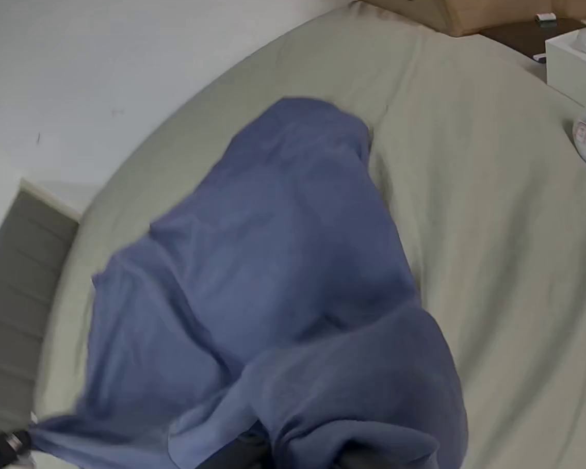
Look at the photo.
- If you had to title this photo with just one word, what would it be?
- Laundry
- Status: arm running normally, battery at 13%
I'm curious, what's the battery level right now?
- The battery is at 13%.
- So how far away from us is the shirt seen at (254,277) in this picture? No need to be exact.
- ~309 mm
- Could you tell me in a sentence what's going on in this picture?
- A rumpled piece of blue fabric, which looks like a garment, lies on a beige-sheeted bed, with a few boxes at the top right and dark gripper parts at the lower edge.
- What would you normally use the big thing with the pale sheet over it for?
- Sleeping or resting on
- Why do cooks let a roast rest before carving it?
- Resting lets the juices settle back into the meat, so less runs out when it's cut.
